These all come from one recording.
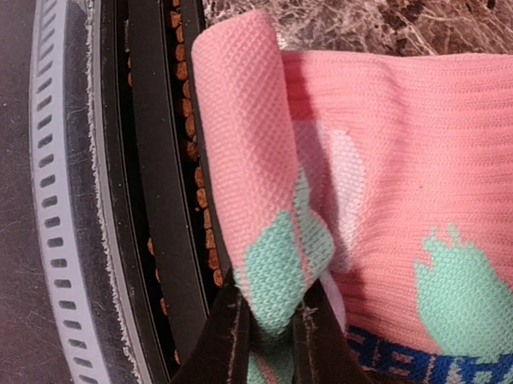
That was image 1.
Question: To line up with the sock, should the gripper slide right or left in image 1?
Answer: right

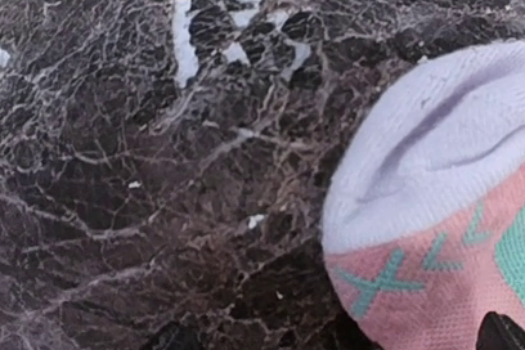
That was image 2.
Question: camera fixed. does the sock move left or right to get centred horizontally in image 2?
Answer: left

